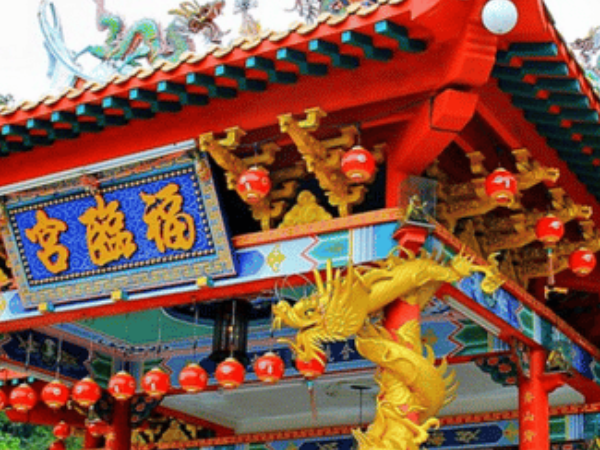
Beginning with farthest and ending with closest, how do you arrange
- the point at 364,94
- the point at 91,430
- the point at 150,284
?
the point at 91,430, the point at 150,284, the point at 364,94

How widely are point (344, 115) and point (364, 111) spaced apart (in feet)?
0.50

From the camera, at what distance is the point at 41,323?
905 cm

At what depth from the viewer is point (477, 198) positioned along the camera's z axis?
773cm

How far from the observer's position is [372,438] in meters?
6.61

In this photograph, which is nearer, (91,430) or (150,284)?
(150,284)

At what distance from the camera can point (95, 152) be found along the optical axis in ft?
26.3

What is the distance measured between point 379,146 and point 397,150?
0.85 feet

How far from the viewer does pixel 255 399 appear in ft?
40.5

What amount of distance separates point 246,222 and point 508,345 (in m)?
2.40

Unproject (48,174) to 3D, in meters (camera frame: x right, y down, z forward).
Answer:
(-1.85, -0.37, 8.23)

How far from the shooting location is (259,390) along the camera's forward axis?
1200 cm

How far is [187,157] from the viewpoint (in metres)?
7.61

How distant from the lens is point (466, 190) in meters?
7.78

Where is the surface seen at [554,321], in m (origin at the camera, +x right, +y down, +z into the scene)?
(2.17, 0.82, 9.04)

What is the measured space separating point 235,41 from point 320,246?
1451 millimetres

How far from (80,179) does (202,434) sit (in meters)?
5.33

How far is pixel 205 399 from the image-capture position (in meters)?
12.3

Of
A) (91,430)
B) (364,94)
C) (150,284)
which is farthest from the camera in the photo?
(91,430)

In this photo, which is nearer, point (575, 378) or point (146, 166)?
point (146, 166)

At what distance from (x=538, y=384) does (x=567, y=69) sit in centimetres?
313

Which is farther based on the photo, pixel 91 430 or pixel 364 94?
pixel 91 430

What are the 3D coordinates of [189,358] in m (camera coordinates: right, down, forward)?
(-1.15, 1.40, 11.39)
